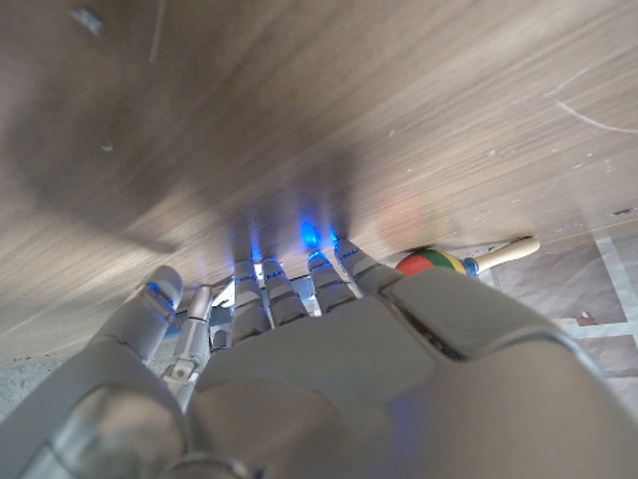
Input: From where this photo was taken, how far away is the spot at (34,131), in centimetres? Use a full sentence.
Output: The depth of the spot at (34,131) is 6.3 cm.
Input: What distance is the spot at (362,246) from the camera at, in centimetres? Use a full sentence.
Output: From the viewpoint of this photo, the spot at (362,246) is 22.9 cm away.
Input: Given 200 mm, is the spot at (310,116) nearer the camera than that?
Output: yes
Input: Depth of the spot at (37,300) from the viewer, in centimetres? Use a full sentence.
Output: In camera coordinates, the spot at (37,300) has a depth of 18.1 cm.
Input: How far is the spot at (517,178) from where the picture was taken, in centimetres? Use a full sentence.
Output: The spot at (517,178) appears at a camera distance of 16.6 cm.
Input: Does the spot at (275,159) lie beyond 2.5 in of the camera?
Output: yes
